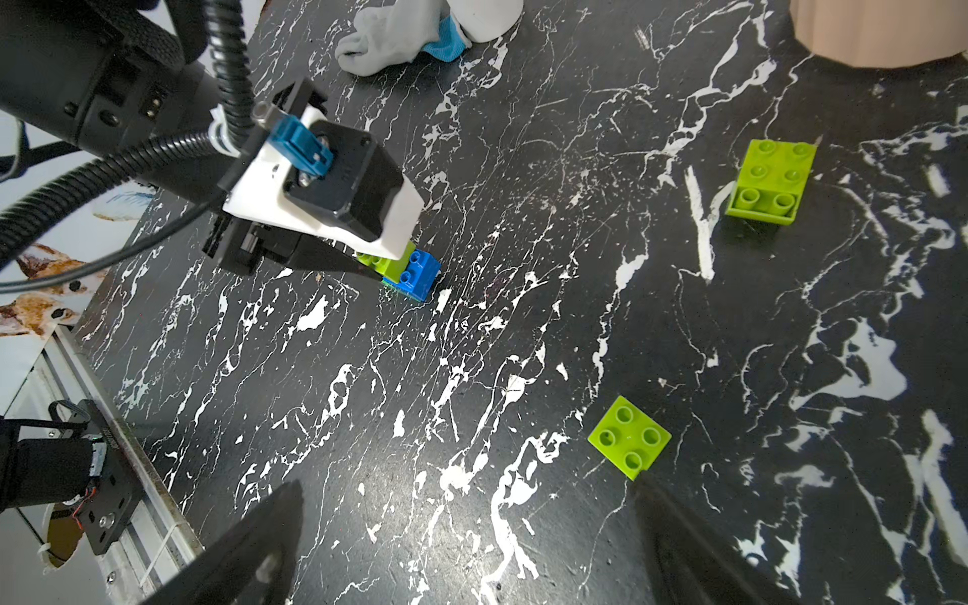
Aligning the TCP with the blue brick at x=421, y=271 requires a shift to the left.
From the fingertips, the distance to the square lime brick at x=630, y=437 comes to 13.1cm.
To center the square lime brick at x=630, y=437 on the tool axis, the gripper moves 8.8cm to the right and 5.8cm down.
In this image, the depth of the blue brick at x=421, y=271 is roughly 26.1cm.
